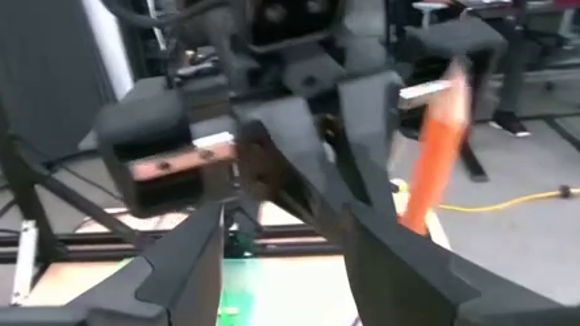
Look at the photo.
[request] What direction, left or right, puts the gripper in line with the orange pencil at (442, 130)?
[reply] Right.
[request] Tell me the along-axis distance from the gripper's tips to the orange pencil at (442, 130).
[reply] Roughly 8.1 centimetres.
